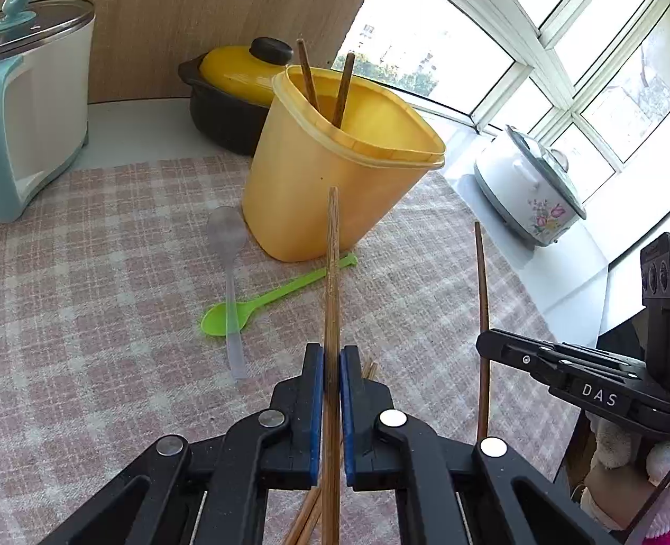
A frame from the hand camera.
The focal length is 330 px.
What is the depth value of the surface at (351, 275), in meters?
I'd estimate 0.324 meters.
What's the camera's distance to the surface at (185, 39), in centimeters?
Depth: 30.1 centimeters.
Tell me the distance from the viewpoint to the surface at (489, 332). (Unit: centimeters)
It's about 20.2 centimeters away.
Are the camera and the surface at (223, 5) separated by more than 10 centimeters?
yes
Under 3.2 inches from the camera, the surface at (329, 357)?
no
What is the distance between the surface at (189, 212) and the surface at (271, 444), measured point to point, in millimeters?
That's roughly 251 millimeters.
